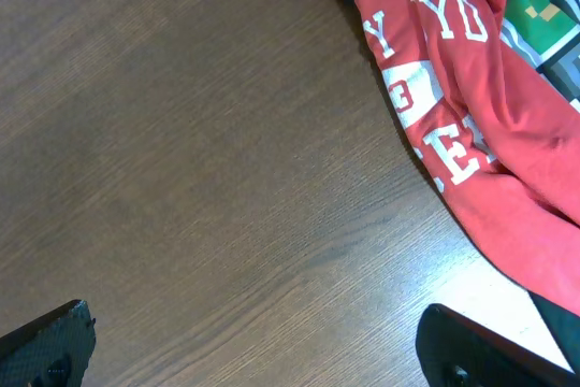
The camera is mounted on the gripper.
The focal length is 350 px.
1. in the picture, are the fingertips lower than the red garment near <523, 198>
Yes.
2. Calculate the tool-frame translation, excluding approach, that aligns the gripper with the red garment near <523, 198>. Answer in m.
The gripper should go 0.230 metres to the right and 0.057 metres down.
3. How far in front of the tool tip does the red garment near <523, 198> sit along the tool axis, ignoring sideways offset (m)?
The red garment near <523, 198>: 0.198 metres.
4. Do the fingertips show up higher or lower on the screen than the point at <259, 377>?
In the image, the fingertips appear higher than the point at <259, 377>.
